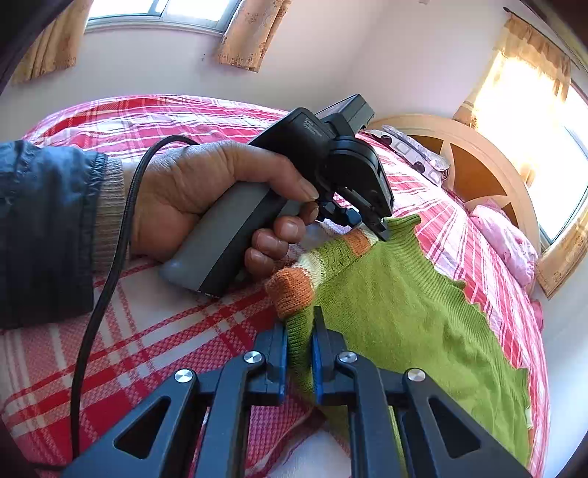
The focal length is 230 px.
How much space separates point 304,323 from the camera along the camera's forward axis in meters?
0.10

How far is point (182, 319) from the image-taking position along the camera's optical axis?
0.11 meters

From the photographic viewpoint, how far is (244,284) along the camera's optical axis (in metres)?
0.15

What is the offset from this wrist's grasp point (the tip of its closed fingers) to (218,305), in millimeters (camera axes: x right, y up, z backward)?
(-49, 4, -1)

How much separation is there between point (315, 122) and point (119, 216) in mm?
127

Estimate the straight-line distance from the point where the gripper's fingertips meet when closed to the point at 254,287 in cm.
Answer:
3.8

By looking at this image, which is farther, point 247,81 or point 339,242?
point 247,81

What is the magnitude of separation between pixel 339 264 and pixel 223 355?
0.10 metres

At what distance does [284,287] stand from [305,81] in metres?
1.91

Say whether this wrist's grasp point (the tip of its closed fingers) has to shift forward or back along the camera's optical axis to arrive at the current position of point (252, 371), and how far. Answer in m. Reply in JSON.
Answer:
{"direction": "back", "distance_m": 0.060}

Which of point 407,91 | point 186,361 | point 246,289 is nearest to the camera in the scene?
point 186,361

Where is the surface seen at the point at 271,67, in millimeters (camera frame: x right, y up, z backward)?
(-166, 1287, -1156)

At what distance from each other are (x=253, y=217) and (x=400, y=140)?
4.784 feet

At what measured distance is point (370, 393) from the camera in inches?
2.20

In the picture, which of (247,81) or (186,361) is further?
(247,81)

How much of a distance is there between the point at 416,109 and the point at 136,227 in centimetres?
193.7

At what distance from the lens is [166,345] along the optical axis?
99 mm

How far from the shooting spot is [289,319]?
0.11m

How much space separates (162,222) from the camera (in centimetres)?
11.3

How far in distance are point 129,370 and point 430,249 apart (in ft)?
1.38

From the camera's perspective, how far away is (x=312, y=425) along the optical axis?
9.9 centimetres

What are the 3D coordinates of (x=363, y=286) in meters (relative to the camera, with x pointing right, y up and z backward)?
(0.053, -0.026, -0.167)

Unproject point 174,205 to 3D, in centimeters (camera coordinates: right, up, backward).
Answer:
(-7.1, 2.8, -11.7)

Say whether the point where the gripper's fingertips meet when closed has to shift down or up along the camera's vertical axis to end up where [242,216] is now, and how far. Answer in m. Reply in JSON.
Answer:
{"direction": "up", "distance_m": 0.059}

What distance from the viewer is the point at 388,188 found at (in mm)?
167

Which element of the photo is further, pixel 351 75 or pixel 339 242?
pixel 351 75

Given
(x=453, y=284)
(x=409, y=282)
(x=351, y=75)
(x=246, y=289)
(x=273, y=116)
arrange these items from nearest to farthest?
(x=246, y=289) < (x=409, y=282) < (x=453, y=284) < (x=273, y=116) < (x=351, y=75)
